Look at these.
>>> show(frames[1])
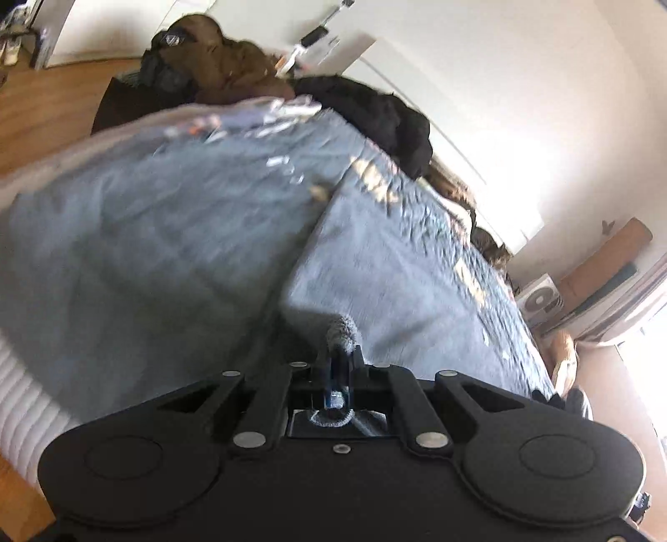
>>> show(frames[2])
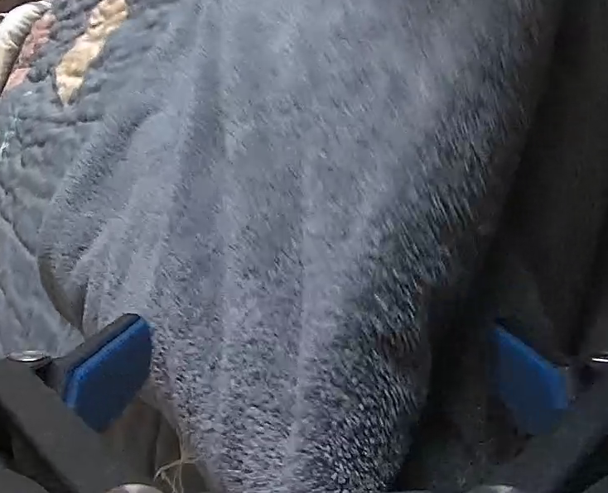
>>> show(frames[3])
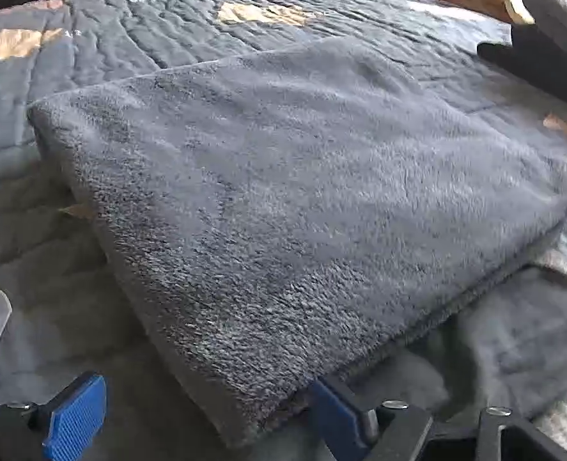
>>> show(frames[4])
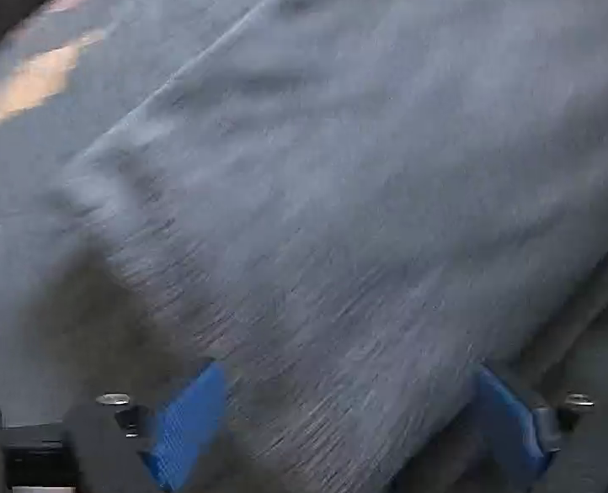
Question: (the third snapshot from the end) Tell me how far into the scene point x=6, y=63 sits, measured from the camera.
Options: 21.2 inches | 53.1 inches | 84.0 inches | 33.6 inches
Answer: 53.1 inches

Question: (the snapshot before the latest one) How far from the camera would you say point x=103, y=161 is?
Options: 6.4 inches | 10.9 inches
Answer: 10.9 inches

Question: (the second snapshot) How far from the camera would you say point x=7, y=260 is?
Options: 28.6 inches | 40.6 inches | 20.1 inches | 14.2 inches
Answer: 28.6 inches

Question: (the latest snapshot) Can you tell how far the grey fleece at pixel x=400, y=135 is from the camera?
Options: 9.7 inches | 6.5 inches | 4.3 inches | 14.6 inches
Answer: 9.7 inches

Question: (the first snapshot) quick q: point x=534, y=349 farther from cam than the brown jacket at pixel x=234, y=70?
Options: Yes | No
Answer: Yes

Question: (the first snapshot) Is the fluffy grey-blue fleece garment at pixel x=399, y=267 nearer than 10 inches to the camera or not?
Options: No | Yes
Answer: No

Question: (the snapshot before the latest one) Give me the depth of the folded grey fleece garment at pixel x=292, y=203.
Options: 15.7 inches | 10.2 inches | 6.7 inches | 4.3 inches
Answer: 10.2 inches

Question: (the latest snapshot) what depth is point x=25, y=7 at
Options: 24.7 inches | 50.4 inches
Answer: 50.4 inches

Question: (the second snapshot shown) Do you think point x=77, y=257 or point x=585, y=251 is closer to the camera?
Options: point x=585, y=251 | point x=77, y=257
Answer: point x=585, y=251

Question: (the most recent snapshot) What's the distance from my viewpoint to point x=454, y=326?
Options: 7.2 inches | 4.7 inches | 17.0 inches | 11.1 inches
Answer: 7.2 inches

